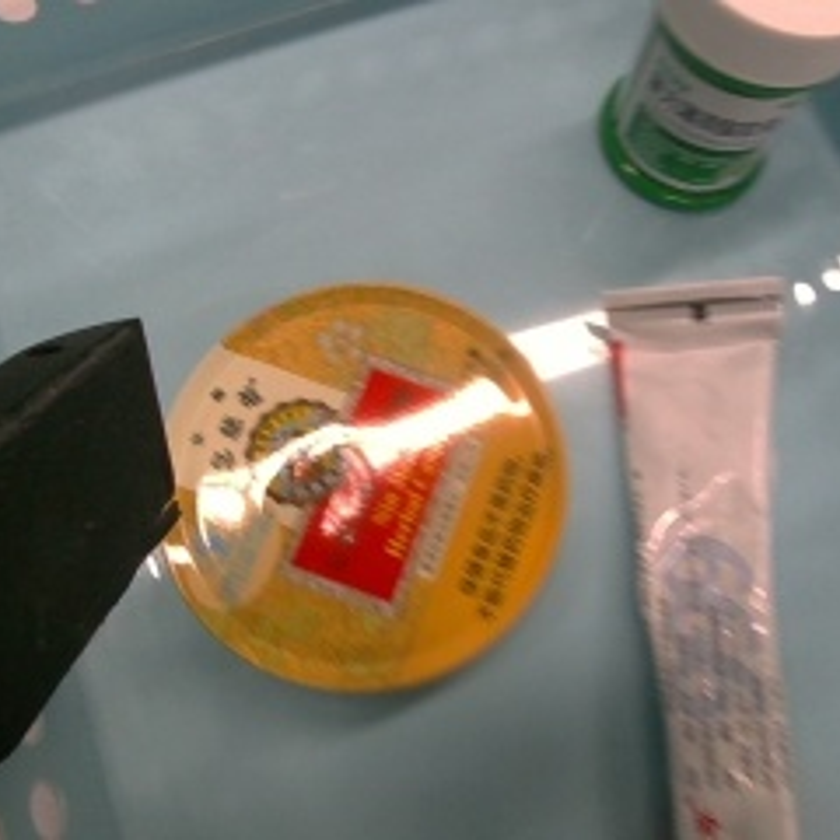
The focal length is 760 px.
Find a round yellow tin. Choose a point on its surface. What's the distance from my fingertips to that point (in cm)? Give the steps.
Where the fingertips would meet: at (523, 387), depth ≈ 10.8 cm
Round yellow tin: at (362, 432), depth ≈ 13.0 cm
Forward = object depth − fingertip depth = 13.0 − 10.8 = 2.2 cm
Right of the fingertips ≈ -2.7 cm
Down from the fingertips ≈ 0.7 cm
Straight-line distance = √(forward² + right² + down²) = √(2.2² + (-2.7)² + 0.7²) = 3.6 cm
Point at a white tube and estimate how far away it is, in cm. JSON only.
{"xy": [694, 334], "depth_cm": 15.3}
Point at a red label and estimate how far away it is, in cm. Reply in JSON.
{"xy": [369, 516], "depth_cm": 12.7}
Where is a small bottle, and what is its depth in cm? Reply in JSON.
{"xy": [740, 54], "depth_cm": 12.6}
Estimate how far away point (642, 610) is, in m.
0.148
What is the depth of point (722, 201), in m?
0.170
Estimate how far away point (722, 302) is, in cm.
15.2
